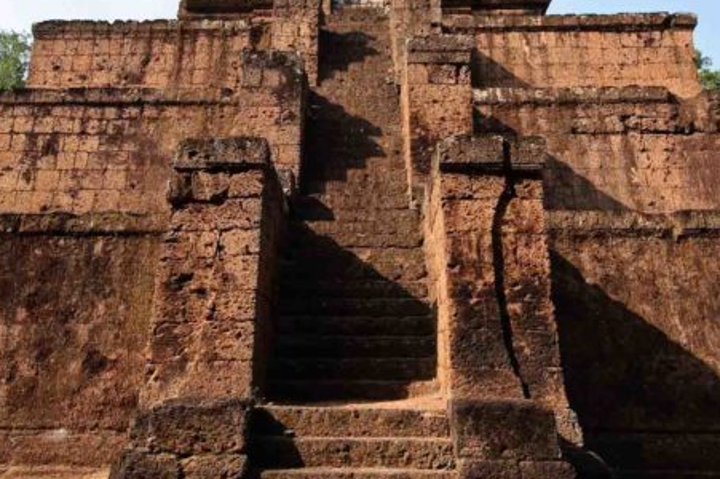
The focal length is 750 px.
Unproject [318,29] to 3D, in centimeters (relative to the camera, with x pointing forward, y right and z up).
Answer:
(1229, -70, 351)

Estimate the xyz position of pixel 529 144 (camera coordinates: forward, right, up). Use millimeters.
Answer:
(6205, 1395, 794)

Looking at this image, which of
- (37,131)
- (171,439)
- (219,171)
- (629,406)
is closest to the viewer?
(171,439)

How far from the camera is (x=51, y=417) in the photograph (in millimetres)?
7408

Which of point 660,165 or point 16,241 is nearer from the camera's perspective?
point 16,241

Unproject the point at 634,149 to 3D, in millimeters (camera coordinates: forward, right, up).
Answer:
(11181, 4066, 1355)

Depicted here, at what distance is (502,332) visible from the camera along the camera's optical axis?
575 cm

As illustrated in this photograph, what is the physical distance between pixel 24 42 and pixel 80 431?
2603 cm

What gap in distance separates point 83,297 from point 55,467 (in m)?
1.61

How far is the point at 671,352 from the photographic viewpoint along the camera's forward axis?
24.9 feet

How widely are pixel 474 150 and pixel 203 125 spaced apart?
6.51m

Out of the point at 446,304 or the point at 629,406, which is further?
the point at 629,406

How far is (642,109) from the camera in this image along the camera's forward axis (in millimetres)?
11331

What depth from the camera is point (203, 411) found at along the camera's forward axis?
17.3 feet

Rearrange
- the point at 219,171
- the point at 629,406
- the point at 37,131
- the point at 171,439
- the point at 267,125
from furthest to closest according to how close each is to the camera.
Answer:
the point at 37,131, the point at 267,125, the point at 629,406, the point at 219,171, the point at 171,439

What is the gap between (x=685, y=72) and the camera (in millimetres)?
13498

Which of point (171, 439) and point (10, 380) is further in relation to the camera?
point (10, 380)

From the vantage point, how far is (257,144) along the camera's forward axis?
630 cm

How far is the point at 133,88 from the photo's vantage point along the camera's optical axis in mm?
11854

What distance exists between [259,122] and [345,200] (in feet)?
5.99

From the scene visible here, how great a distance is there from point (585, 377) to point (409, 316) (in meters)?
1.92

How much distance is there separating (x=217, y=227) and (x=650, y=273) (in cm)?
448

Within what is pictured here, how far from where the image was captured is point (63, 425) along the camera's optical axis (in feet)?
24.2
